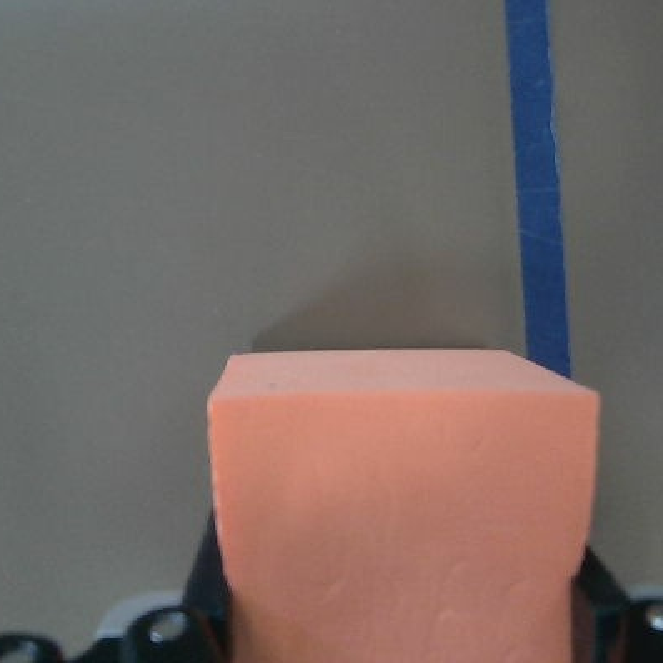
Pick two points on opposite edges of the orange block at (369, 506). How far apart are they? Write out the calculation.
Actual size ≈ 5.8 cm
Edges: (215, 506), (590, 506)
Size in the image = 590 − 215 = 375 px
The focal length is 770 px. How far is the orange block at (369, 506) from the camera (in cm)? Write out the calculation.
Distance from the camera = focal length × actual size / size in the image = 770 × 5.8 / 375 = 11.9 cm
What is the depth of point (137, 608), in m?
0.19
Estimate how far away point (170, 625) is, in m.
0.11
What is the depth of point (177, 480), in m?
0.19
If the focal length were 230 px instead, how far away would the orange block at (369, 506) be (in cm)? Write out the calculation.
Distance from the camera = focal length × actual size / size in the image = 230 × 5.8 / 375 = 3.6 cm
